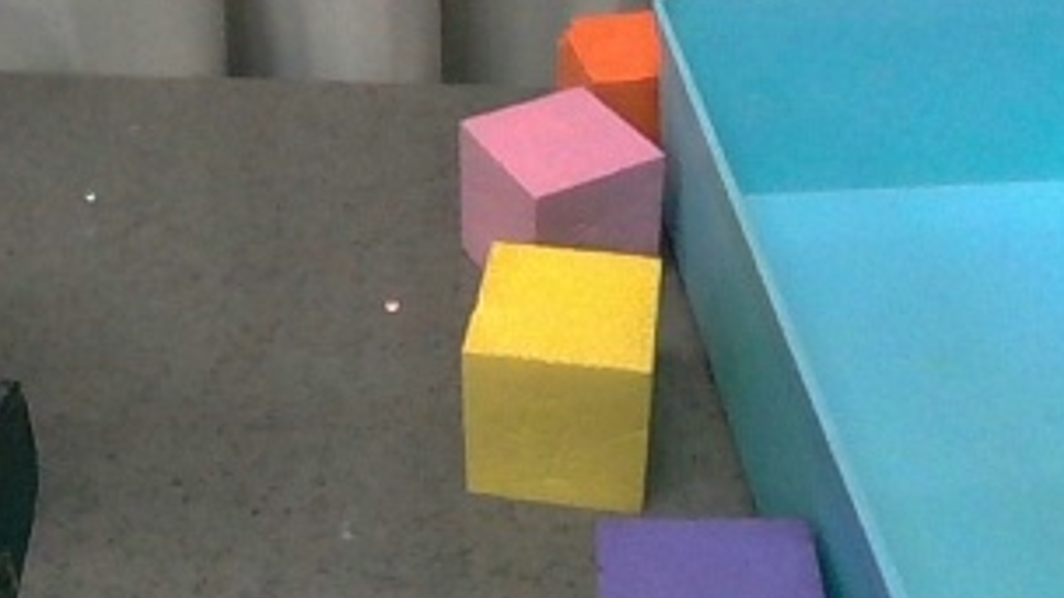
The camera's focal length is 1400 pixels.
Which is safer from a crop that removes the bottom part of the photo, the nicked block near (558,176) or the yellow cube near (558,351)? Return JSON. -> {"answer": "the nicked block"}
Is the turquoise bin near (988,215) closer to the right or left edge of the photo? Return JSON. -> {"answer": "right"}
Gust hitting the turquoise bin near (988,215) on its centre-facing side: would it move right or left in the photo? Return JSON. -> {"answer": "right"}
